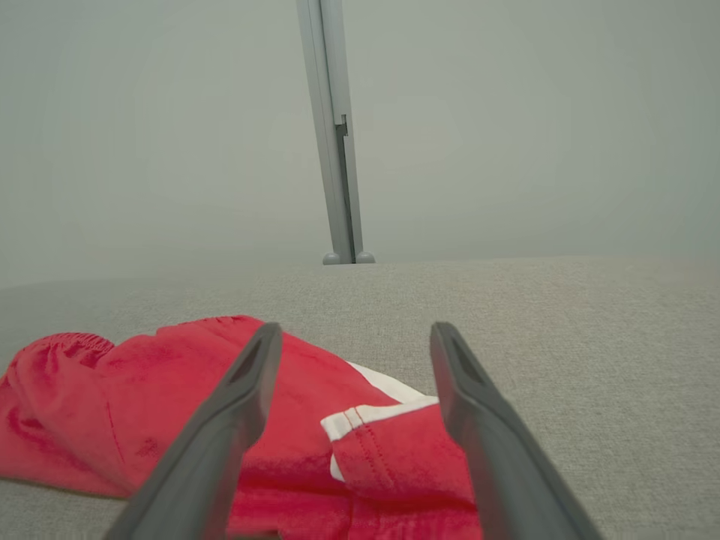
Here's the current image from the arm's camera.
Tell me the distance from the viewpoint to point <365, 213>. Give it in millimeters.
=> Roughly 756 mm from the viewpoint.
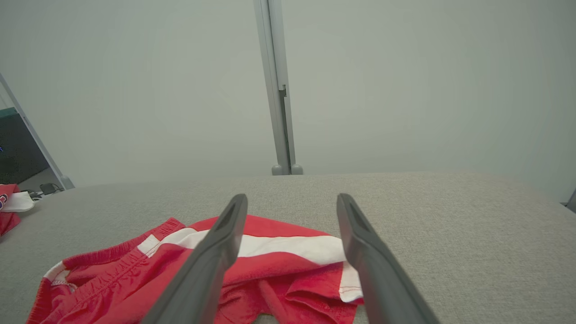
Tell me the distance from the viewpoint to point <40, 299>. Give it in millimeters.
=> Roughly 213 mm from the viewpoint.
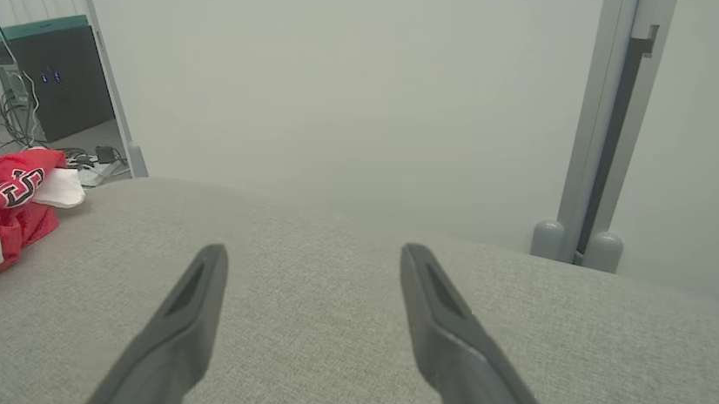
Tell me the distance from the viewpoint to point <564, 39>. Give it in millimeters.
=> Roughly 563 mm from the viewpoint.
